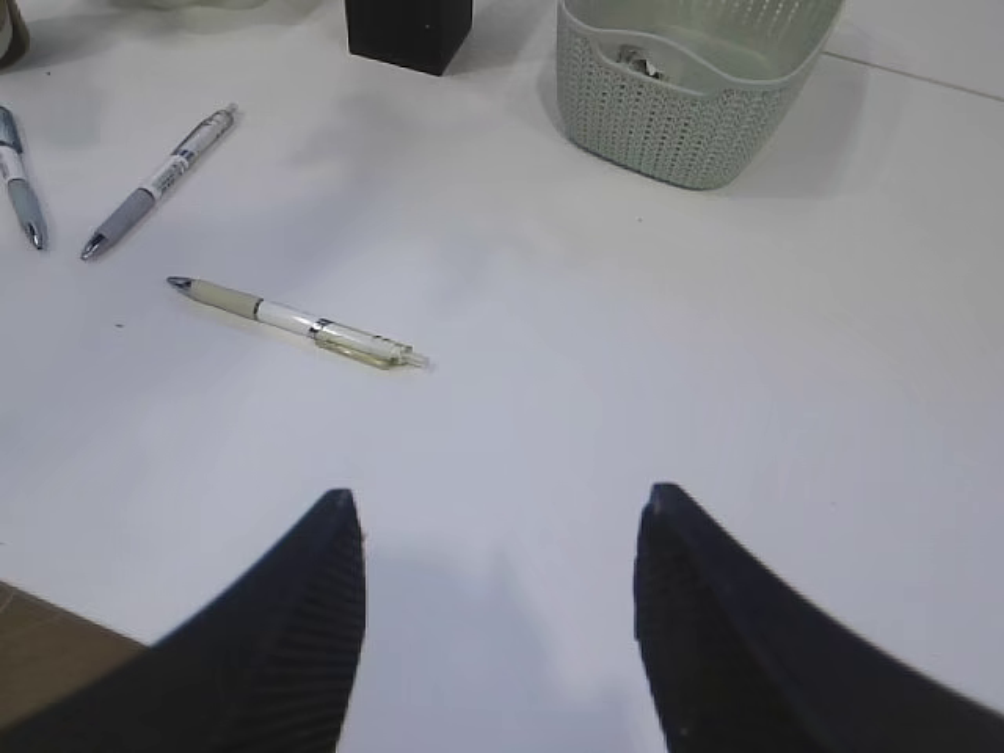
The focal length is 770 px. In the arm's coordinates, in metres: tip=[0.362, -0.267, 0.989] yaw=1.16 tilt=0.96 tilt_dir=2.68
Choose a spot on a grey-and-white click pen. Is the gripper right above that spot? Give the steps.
Grey-and-white click pen: pixel (378, 352)
Going straight down, the gripper lands at: (451, 688)
Offset right in the image ≈ -0.039 m
Offset up in the image ≈ 0.161 m
Image right, in the arm's axes = (cos(yaw), sin(yaw)) = (cos(1.16), sin(1.16)) = (0.399, 0.917)
Image up, in the arm's axes = (-sin(yaw), cos(yaw)) = (-0.917, 0.399)
Move = offset right × image right + offset up × image up = -0.039 × (0.399, 0.917) + 0.161 × (-0.917, 0.399) = (-0.163, 0.028) m
Target = tip + move = (0.362, -0.267) + (-0.163, 0.028) = (0.199, -0.239) m
Length of the move = √((-0.163)² + 0.028²) = 0.165 m
Lined up (within 0.02 m)? 0.165 ≥ 0.02, so no
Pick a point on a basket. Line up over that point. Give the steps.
Basket: pixel (675, 87)
Going straight down, the gripper lands at: (451, 688)
Offset right in the image ≈ 0.120 m
Offset up in the image ≈ 0.304 m
Image right, in the arm's axes = (cos(yaw), sin(yaw)) = (cos(1.16), sin(1.16)) = (0.399, 0.917)
Image up, in the arm's axes = (-sin(yaw), cos(yaw)) = (-0.917, 0.399)
Move = offset right × image right + offset up × image up = 0.120 × (0.399, 0.917) + 0.304 × (-0.917, 0.399) = (-0.231, 0.231) m
Target = tip + move = (0.362, -0.267) + (-0.231, 0.231) = (0.131, -0.036) m
Length of the move = √((-0.231)² + 0.231²) = 0.327 m
Already lined up (within 0.02 m)? 0.327 ≥ 0.02, so no
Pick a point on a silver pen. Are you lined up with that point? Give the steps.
Silver pen: pixel (217, 124)
Going straight down, the gripper lands at: (451, 688)
Offset right in the image ≈ -0.153 m
Offset up in the image ≈ 0.337 m
Image right, in the arm's axes = (cos(yaw), sin(yaw)) = (cos(1.16), sin(1.16)) = (0.399, 0.917)
Image up, in the arm's axes = (-sin(yaw), cos(yaw)) = (-0.917, 0.399)
Move = offset right × image right + offset up × image up = -0.153 × (0.399, 0.917) + 0.337 × (-0.917, 0.399) = (-0.370, -0.006) m
Target = tip + move = (0.362, -0.267) + (-0.370, -0.006) = (-0.008, -0.273) m
Length of the move = √((-0.370)² + (-0.006)²) = 0.370 m
Lined up (within 0.02 m)? 0.370 ≥ 0.02, so no
